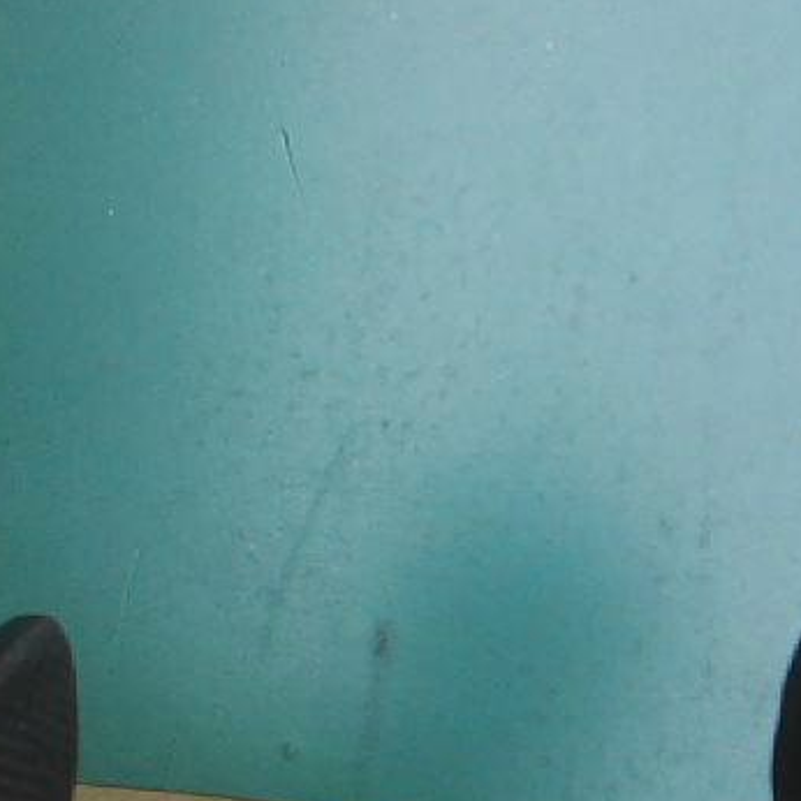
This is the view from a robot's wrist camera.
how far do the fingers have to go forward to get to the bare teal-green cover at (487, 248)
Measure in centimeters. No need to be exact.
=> 21 cm or so.
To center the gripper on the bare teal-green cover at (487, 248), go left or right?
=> Right, that's it.
